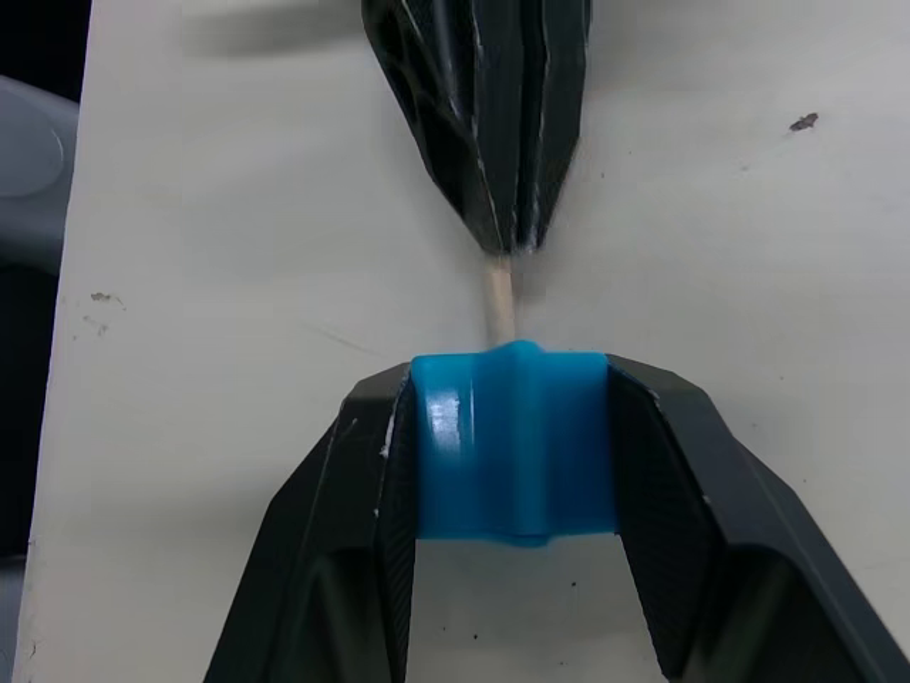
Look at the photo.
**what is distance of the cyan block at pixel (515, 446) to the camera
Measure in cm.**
approximately 8.0 centimeters

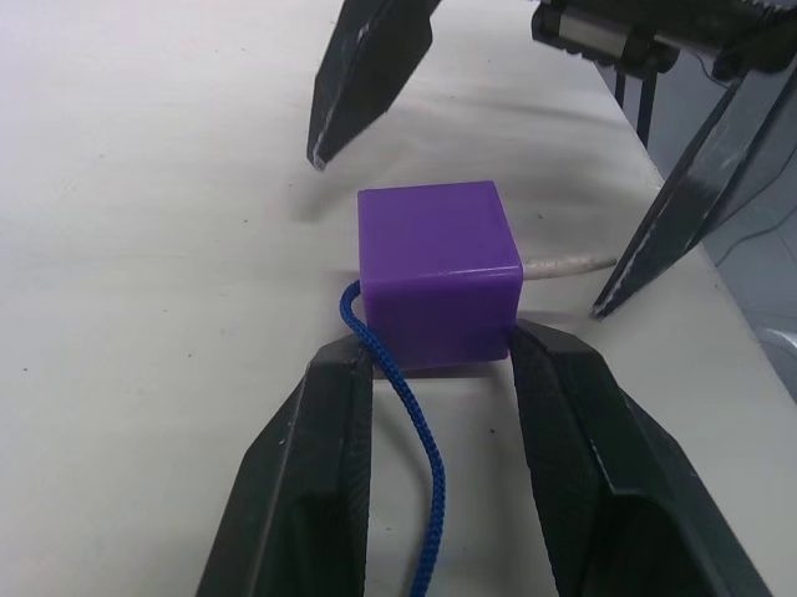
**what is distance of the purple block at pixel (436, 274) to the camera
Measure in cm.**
approximately 9.0 centimeters

